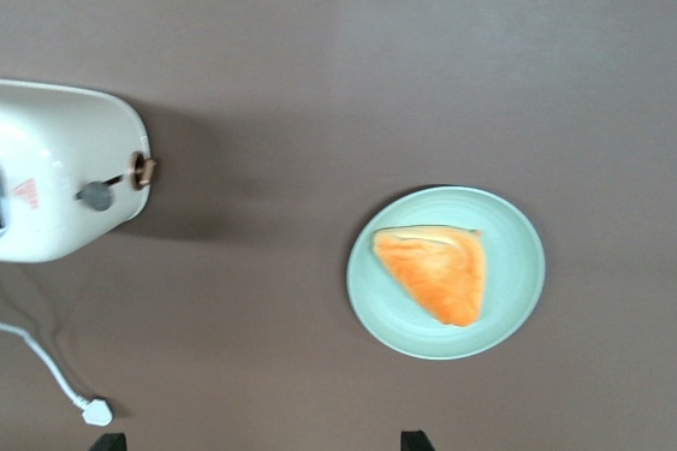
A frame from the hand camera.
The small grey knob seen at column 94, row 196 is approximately 1.0 inches in width.
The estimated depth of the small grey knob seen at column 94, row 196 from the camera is 14.4 inches.
